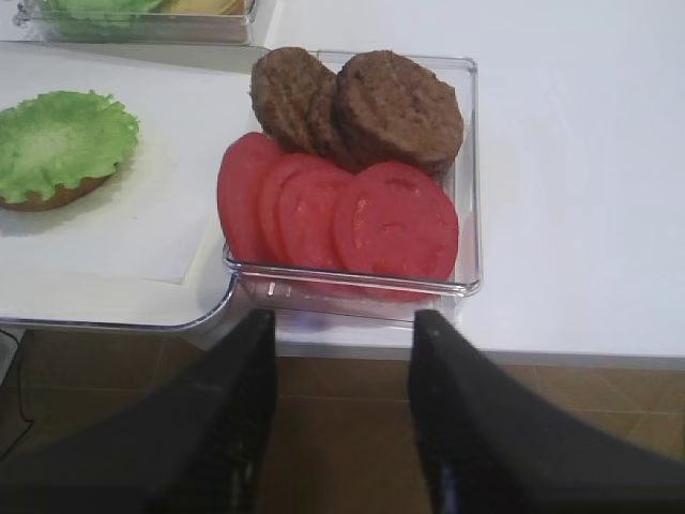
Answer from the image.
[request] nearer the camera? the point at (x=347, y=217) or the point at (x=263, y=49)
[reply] The point at (x=347, y=217) is closer to the camera.
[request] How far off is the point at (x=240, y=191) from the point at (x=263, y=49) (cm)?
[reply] Looks like 19.4 centimeters.
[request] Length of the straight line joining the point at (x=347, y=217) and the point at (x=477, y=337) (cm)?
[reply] That's roughly 9.9 centimeters.
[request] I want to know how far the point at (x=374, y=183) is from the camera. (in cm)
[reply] Roughly 29.9 centimeters.
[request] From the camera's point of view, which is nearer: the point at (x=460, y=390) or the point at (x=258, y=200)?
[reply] It's the point at (x=460, y=390).
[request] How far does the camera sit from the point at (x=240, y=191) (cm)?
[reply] Around 27.4 centimeters.
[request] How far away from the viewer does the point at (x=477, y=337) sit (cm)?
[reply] Approximately 29.1 centimeters.
